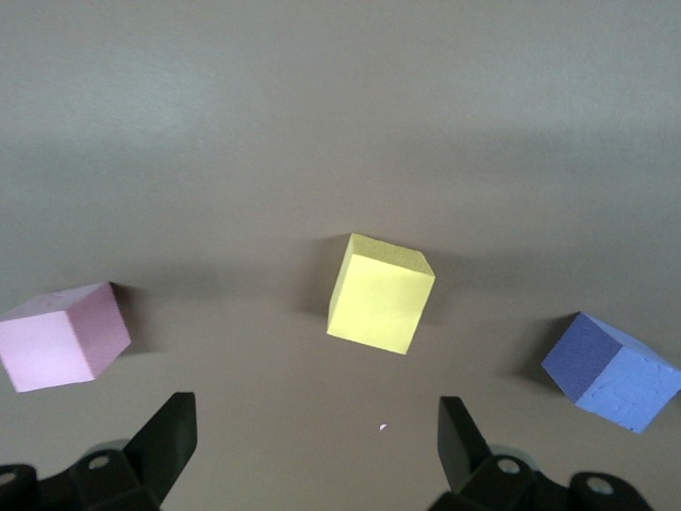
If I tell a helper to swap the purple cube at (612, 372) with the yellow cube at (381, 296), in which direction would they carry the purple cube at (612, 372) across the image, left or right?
left

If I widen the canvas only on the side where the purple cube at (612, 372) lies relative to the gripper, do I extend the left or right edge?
right

